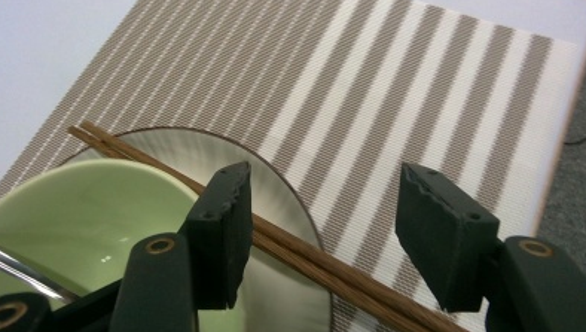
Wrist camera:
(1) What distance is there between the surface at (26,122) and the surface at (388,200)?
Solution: Best guess: 10.0 inches.
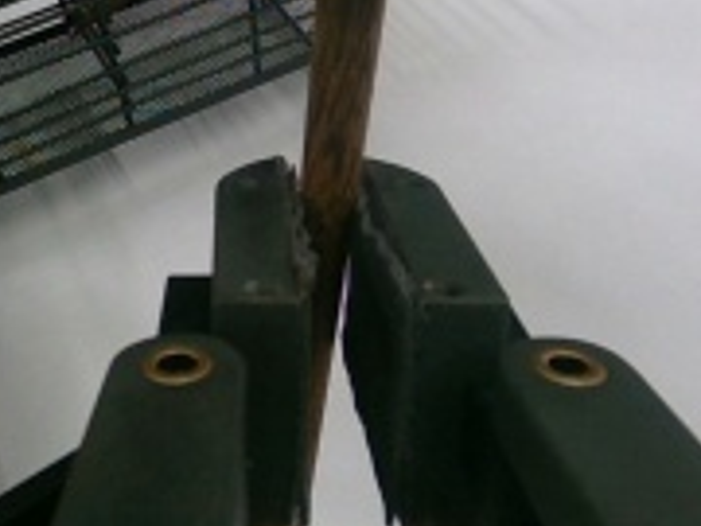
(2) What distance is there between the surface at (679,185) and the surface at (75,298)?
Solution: Best guess: 8.9 inches.
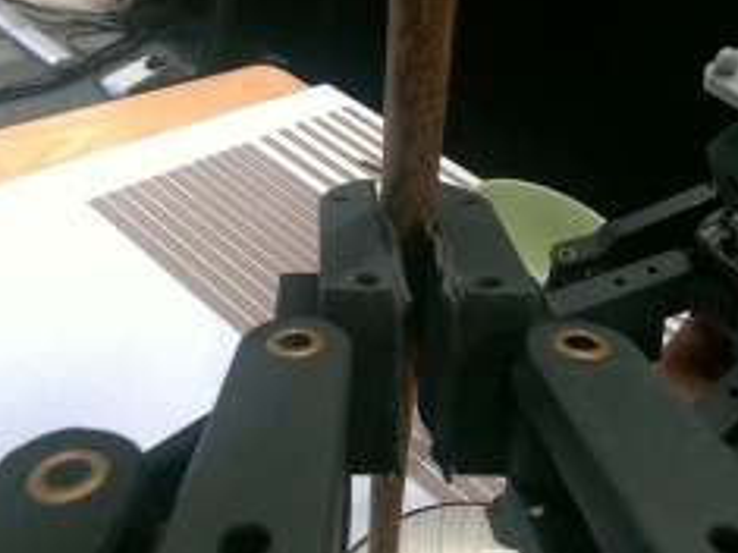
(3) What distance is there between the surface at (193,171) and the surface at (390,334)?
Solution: Best guess: 17.1 inches.
